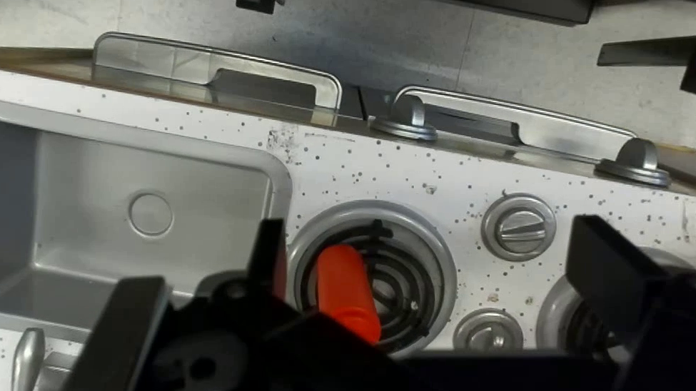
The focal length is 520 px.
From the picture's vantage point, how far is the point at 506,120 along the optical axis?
507mm

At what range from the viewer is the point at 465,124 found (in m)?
0.490

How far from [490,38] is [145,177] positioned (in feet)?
2.175

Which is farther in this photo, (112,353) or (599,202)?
(599,202)

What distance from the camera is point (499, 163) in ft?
1.261

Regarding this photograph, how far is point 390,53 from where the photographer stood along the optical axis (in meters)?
0.905

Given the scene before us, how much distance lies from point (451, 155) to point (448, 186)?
23 millimetres

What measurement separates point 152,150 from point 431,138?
0.703 ft

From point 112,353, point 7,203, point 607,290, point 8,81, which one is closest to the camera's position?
point 112,353

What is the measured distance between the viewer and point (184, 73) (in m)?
0.508

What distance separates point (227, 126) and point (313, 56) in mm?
558

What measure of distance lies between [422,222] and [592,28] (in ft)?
2.271

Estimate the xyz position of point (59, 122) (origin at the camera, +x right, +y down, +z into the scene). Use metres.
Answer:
(-0.212, -0.054, 0.381)

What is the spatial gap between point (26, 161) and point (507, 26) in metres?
0.757

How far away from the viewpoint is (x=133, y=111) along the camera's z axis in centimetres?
38.3

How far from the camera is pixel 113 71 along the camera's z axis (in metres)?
0.483

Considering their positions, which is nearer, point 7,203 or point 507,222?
point 507,222

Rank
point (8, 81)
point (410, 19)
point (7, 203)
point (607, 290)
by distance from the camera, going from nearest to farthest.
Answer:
point (607, 290) < point (8, 81) < point (7, 203) < point (410, 19)

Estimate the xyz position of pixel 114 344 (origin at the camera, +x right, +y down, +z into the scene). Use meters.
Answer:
(-0.040, 0.025, 0.090)

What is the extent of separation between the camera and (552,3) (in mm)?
862

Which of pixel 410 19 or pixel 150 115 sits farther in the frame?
pixel 410 19

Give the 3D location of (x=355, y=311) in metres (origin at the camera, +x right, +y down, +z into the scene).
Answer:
(0.004, 0.070, 0.317)

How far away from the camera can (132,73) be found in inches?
19.59
